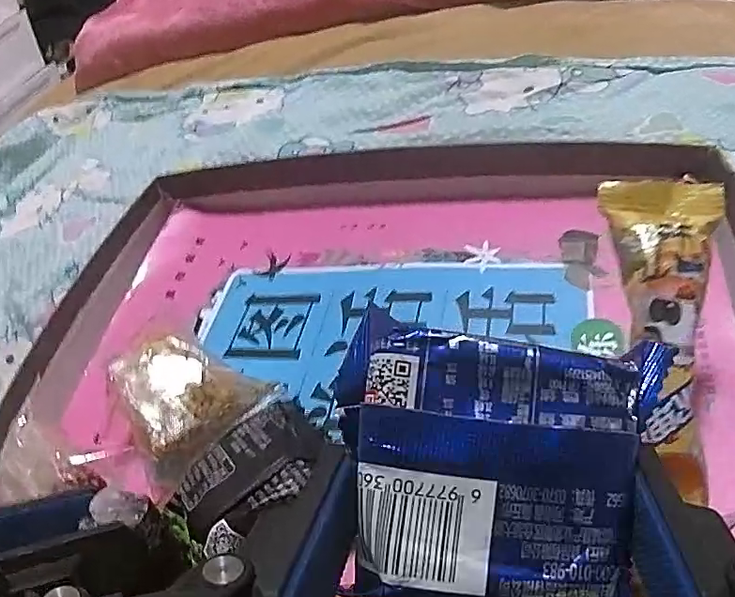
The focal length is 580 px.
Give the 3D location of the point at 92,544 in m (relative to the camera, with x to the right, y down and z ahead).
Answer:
(-0.077, 0.064, 0.133)

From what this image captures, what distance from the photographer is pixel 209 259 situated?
0.30m

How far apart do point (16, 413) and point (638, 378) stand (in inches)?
9.67

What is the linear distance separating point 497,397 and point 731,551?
5.1 centimetres

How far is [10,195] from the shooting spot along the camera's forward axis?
1.463 ft

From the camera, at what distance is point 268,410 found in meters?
0.19

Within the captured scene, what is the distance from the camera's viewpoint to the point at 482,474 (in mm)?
100

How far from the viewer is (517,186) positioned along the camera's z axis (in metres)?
0.27

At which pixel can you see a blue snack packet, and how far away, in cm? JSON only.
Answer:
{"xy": [498, 467], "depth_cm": 10.0}

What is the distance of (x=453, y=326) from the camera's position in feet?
0.73

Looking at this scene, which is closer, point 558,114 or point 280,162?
point 280,162

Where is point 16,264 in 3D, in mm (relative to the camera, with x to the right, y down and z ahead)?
(-254, -24, 356)

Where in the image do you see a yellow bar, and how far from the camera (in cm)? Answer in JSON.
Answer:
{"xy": [663, 262], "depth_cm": 14.3}

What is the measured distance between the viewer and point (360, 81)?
0.42 meters

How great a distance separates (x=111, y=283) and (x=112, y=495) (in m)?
0.15

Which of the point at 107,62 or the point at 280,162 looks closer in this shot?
the point at 280,162

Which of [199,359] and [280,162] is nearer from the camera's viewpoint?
[199,359]

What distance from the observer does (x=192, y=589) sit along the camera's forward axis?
0.252ft
